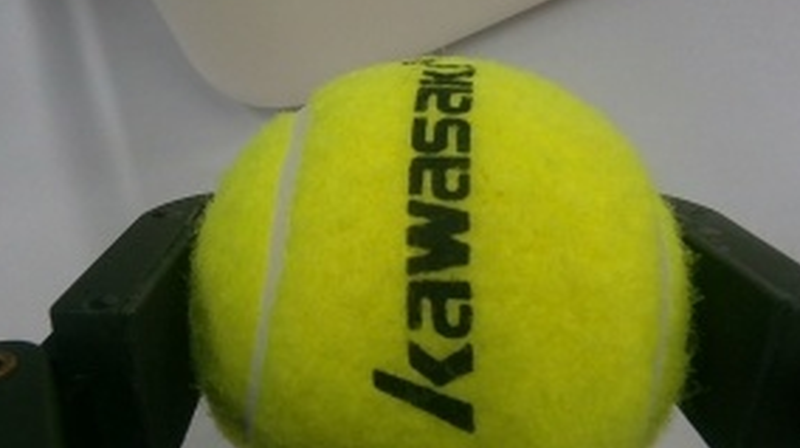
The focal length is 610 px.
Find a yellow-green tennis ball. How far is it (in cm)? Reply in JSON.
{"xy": [440, 300], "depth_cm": 6.4}
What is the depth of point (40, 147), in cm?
21.4
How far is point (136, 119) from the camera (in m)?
0.214
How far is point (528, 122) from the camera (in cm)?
7.4
